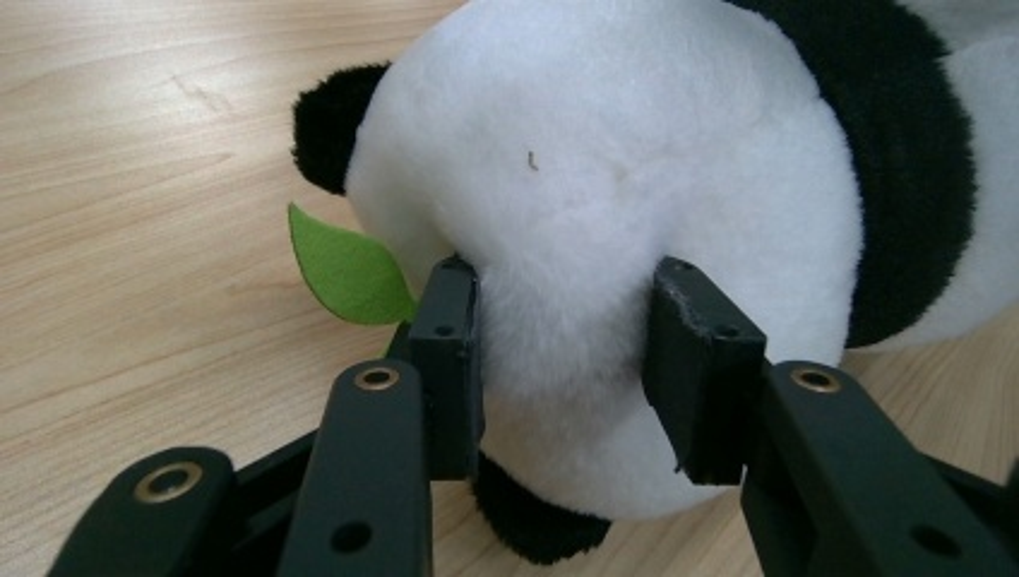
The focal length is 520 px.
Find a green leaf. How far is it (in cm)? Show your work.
Position in the image: (349, 265)
Endpoints: (327, 307), (363, 236)
Size in the image = sqrt((363 - 327)**2 + (307 - 236)**2) = 80 px
Actual size ~ 1.9 cm
Distance = focal length * actual size / size in the image = 520 * 1.9 / 80 = 12.3 cm
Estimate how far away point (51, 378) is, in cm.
13.6
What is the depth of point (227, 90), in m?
0.215
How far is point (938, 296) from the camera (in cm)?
12.8
